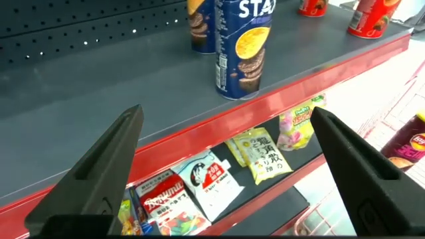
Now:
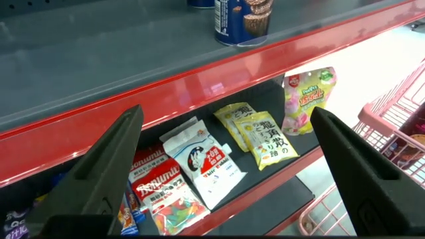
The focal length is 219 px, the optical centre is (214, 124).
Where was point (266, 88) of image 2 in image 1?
hidden
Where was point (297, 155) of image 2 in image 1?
[291, 169]
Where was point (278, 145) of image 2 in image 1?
[273, 161]
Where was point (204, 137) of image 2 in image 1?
[206, 154]
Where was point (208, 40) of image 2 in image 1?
[210, 92]
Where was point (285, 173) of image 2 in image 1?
[279, 187]
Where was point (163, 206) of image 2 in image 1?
[168, 218]
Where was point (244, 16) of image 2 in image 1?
[239, 80]
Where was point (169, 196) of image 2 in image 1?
[174, 210]
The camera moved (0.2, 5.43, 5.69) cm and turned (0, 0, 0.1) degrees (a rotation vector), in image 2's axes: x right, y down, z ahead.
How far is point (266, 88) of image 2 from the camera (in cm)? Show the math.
Match in image 1: hidden, so can't triangulate
Depth by eye ≈ 79.6 cm
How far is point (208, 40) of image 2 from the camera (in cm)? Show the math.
Match in image 1: (210, 92)
Lens distortion: small
Without the rotation = (210, 92) rotated by (0, 0, -0.1) degrees = (210, 92)
Disparity in y = 92 - 40 = 52 px
Pixels from centre = 92 - 124 = -32 px
Depth = (focal length · move down - pixels from centre · move ahead) / disparity = (219 · 5.43 - (-32) · 5.69) / 52 = (1189.17 - (-182.08)) / 52 = 1371.25 / 52 = 26.4 cm
